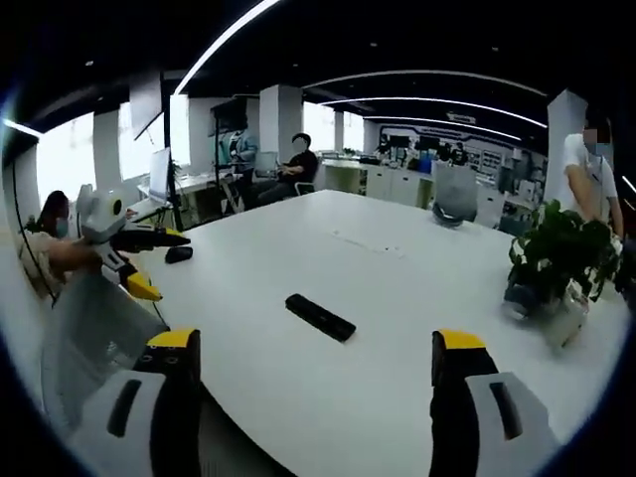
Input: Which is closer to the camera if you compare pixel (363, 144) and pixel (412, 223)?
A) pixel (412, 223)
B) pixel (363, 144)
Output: A
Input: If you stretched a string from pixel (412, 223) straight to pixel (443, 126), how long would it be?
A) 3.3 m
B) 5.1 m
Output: B
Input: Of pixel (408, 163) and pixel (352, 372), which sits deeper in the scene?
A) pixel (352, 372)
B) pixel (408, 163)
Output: B
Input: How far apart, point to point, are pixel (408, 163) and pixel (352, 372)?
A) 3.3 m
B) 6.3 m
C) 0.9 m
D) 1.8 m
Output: A
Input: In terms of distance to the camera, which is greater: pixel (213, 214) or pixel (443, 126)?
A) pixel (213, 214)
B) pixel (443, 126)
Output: B
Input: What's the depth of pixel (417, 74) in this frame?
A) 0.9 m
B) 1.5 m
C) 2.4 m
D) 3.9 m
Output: C
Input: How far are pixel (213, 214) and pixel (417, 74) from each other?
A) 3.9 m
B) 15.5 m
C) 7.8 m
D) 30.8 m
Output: A
